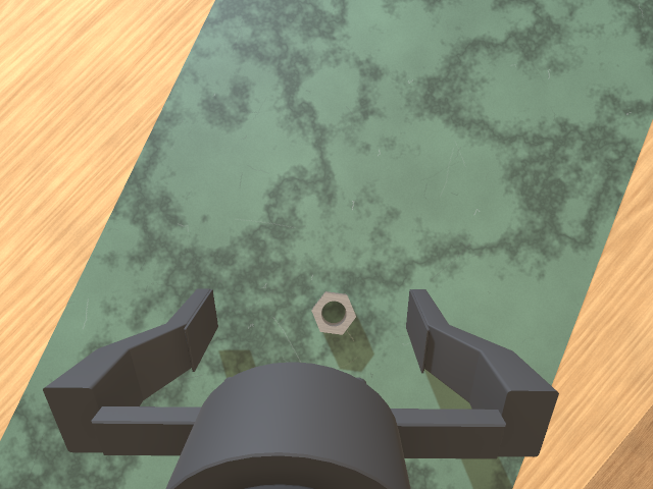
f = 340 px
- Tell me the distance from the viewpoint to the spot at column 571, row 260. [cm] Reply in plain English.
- The camera is separated from the spot at column 571, row 260 by 17.8 cm.
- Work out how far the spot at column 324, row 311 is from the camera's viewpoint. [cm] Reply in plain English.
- Measured from the camera, the spot at column 324, row 311 is 17.6 cm away.
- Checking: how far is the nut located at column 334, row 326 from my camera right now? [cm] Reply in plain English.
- The nut located at column 334, row 326 appears at a camera distance of 16.5 cm.
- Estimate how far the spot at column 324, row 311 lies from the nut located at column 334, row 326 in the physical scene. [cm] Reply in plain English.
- Between the nut located at column 334, row 326 and the spot at column 324, row 311, the distance is 1.3 cm.
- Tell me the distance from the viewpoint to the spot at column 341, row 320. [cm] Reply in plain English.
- Relative to the camera, the spot at column 341, row 320 sits at a depth of 17.5 cm.
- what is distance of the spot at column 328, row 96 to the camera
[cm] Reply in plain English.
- The range from the camera to the spot at column 328, row 96 is 18.4 cm.
